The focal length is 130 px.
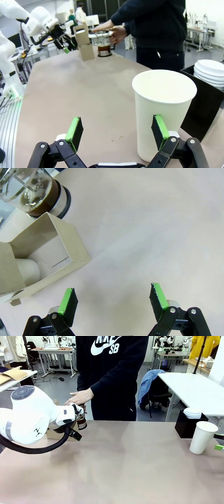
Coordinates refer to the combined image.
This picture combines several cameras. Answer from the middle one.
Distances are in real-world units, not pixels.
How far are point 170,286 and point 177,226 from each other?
4.60 inches

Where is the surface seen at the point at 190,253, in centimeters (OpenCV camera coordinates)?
(15.4, 0.2, 22.7)

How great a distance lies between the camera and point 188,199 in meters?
0.238

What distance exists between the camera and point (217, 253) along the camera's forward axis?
218 mm

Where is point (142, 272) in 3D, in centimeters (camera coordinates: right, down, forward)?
(5.6, 3.7, 23.7)

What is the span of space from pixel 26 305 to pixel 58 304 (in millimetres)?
104

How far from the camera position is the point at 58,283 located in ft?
0.841

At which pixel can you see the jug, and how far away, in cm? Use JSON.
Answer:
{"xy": [38, 195], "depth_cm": 19.4}

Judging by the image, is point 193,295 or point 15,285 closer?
point 15,285

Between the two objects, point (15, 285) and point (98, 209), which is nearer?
point (15, 285)

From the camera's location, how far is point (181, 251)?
0.230m

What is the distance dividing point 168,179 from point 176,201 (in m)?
0.060

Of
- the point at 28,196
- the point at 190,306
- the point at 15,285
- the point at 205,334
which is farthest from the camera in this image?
the point at 190,306

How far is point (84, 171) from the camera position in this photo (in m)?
0.278

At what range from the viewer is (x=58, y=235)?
0.876ft

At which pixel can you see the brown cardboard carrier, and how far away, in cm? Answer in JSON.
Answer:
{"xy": [49, 252], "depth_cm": 26.6}

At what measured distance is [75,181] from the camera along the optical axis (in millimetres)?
277

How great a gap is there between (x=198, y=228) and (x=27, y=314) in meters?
0.447

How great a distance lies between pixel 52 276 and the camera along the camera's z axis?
0.188 meters
